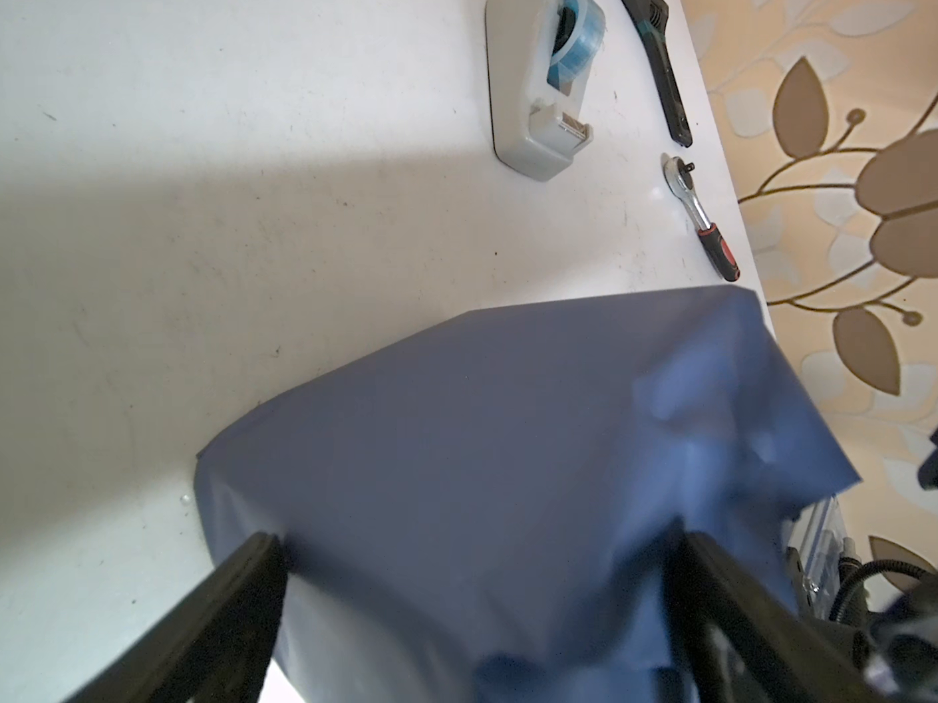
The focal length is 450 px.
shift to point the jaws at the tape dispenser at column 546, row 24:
4.2 cm to the right, then 10.8 cm up.
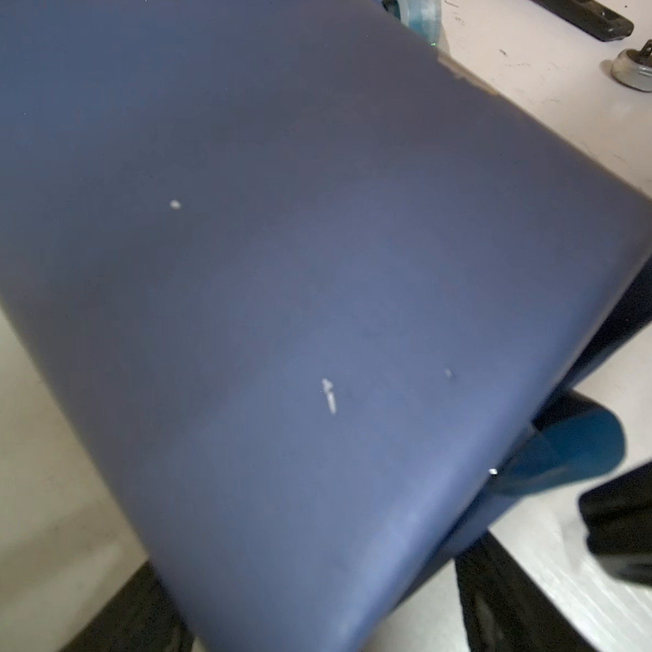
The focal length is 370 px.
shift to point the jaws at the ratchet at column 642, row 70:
22.8 cm to the right, then 12.5 cm up.
